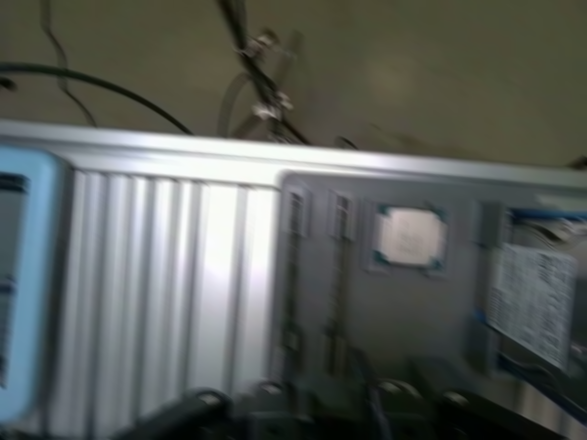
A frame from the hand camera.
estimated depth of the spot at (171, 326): 11.9 inches.
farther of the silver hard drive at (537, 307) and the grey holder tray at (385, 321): The grey holder tray.
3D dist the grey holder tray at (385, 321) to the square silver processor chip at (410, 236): 2.9 inches.
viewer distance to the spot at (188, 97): 45.0 inches.
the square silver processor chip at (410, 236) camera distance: 11.0 inches.
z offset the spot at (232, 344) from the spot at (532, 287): 3.3 inches.
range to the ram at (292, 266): 11.5 inches.
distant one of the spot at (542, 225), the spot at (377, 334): The spot at (377, 334).
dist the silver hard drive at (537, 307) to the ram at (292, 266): 6.6 inches.
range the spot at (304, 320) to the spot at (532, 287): 6.4 inches.
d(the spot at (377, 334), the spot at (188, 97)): 41.7 inches.
